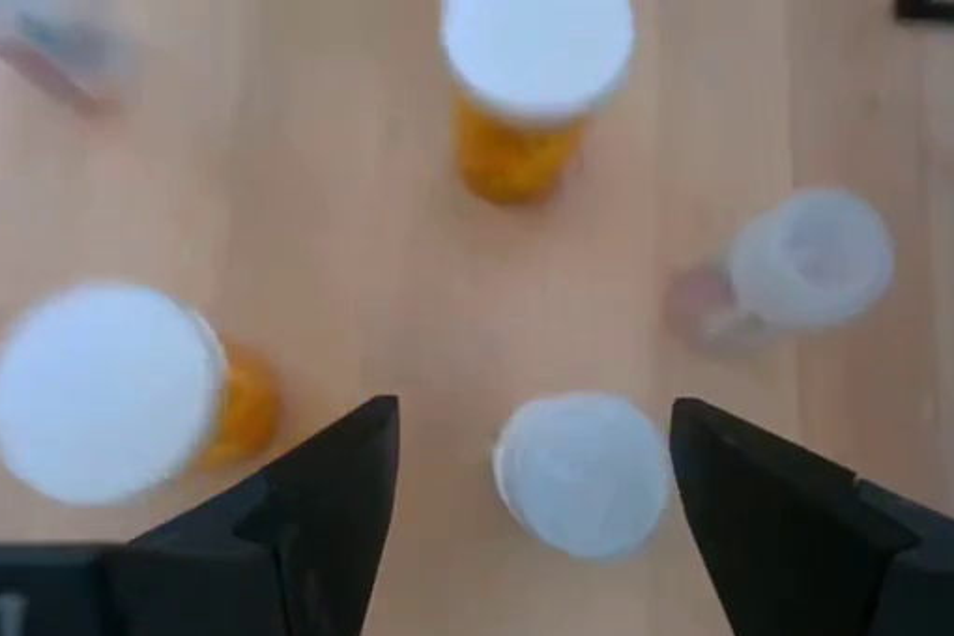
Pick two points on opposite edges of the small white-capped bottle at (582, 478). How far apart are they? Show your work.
Physical size ≈ 3.2 cm
Opposite edges: (582, 393), (582, 558)
Apparent size = 558 − 393 = 165 px
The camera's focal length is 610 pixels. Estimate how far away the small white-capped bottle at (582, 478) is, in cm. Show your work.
Distance from the camera = focal length × physical size / apparent size = 610 × 3.2 / 165 = 11.8 cm
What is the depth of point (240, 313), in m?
0.19
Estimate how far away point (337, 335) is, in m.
0.19
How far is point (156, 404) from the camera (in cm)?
11.7
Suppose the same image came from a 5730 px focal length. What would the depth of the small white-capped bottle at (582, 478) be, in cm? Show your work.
Distance from the camera = focal length × physical size / apparent size = 5730 × 3.2 / 165 = 111.1 cm
